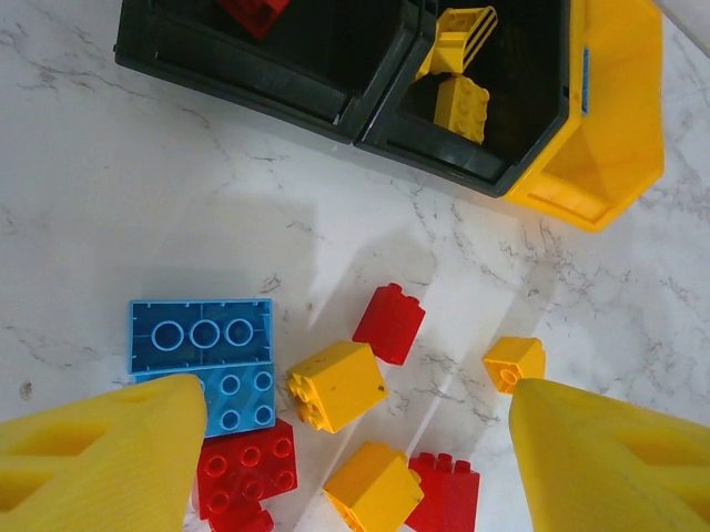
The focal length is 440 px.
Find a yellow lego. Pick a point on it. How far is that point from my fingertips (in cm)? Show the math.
Where the fingertips would meet: pixel (357, 399), depth ≈ 9.5 cm
Yellow lego: pixel (336, 385), depth ≈ 22.0 cm
Forward = object depth − fingertip depth = 22.0 − 9.5 = 12.5 cm
Right of the fingertips ≈ -0.9 cm
Down from the fingertips ≈ 3.2 cm
Distance = √(forward² + right² + down²) = √(12.5² + (-0.9)² + 3.2²) = 12.9 cm
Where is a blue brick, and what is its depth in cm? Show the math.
Location: (173, 335)
Opposite edges: (128, 337), (272, 336)
Size in pixels = √((272 − 128)² + (337 − 336)²) = 144 px
True size ≈ 6.4 cm
Distance from the camera = focal length × true size ÷ size in pixels = 440 × 6.4 ÷ 144 = 19.6 cm
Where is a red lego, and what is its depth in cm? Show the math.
Location: (391, 321)
Opposite edges: (366, 310), (415, 335)
Size in pixels = √((415 − 366)² + (335 − 310)²) = 55 px
True size ≈ 3.4 cm
Distance from the camera = focal length × true size ÷ size in pixels = 440 × 3.4 ÷ 55 = 27.2 cm
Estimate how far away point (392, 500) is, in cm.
23.1
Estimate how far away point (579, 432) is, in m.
0.068
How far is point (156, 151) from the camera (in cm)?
21.5
